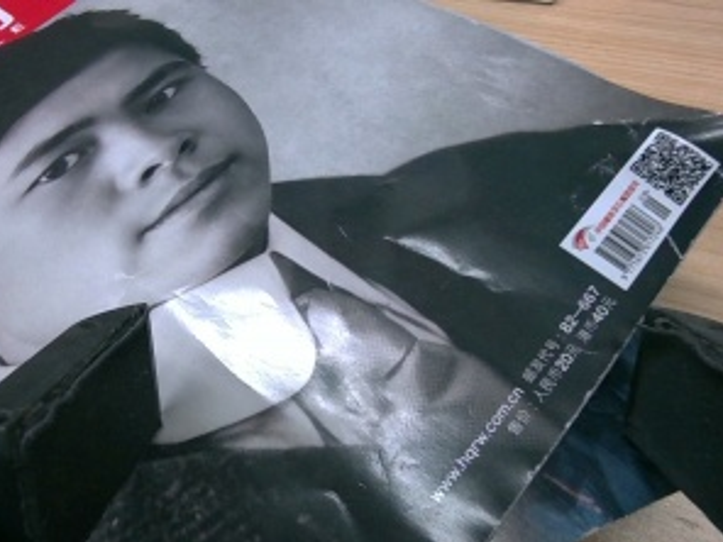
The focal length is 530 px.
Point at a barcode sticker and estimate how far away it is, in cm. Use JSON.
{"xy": [616, 238], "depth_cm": 10.3}
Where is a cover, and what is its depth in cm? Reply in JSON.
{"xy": [396, 211], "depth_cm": 11.2}
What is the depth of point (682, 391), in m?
0.07
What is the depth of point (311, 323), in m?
0.09
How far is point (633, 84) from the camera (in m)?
0.18
